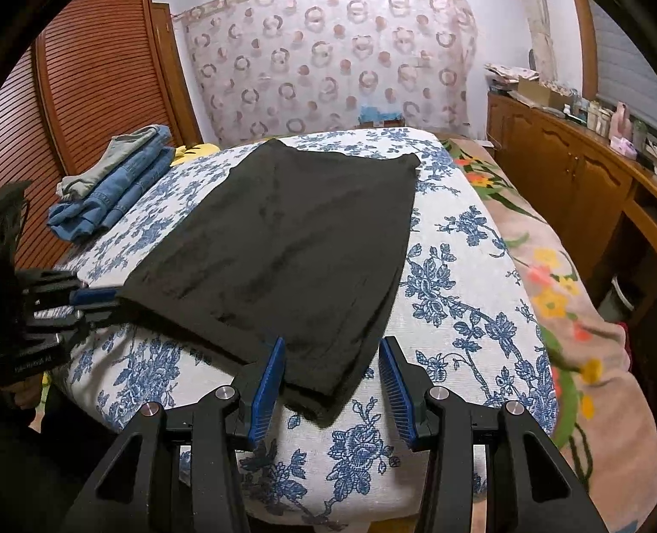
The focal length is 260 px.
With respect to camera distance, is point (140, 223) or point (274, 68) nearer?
point (140, 223)

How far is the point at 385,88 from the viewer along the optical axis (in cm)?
165.1

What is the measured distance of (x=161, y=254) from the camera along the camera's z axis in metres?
0.208

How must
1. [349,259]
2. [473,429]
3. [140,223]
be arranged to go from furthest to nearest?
[140,223]
[349,259]
[473,429]

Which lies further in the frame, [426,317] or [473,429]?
[426,317]

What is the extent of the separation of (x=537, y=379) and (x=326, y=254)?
0.525 feet

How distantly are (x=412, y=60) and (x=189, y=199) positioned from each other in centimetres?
198.4

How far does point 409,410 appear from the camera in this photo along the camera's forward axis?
6.9cm

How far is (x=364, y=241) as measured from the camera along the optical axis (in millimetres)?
193

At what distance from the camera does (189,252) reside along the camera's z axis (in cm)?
20.6

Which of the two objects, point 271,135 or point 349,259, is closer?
point 349,259

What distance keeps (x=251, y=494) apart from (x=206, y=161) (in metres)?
0.535

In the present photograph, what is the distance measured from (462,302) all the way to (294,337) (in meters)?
0.103

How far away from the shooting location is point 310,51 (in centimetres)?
151.0

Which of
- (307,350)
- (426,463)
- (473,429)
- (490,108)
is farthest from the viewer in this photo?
(490,108)

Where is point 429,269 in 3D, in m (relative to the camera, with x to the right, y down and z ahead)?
(0.069, 0.001, 0.173)

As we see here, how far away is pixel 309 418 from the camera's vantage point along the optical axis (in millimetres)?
113

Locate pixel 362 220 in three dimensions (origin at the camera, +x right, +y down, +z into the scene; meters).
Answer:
(0.028, -0.037, 0.211)

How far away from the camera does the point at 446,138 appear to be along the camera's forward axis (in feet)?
3.857

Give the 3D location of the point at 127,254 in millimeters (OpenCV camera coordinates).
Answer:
(-251, -18, 262)

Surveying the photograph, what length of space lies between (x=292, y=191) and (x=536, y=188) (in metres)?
1.589

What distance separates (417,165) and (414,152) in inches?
2.87

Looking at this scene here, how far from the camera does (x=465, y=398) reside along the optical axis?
10.6 cm
